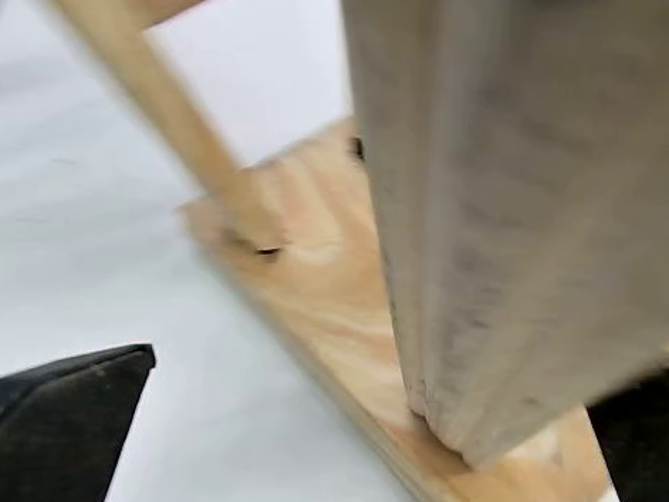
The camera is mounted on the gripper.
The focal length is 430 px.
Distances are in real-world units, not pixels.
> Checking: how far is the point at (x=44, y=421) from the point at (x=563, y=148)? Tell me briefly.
Best guess: 0.079 m.
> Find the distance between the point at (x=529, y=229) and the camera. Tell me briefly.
Roughly 0.048 m from the viewpoint.
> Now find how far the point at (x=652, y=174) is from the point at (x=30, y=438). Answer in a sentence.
I get 0.084 m.
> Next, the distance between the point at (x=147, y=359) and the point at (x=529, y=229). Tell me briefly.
Just about 0.083 m.
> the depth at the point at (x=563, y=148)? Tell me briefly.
Somewhere near 0.040 m.
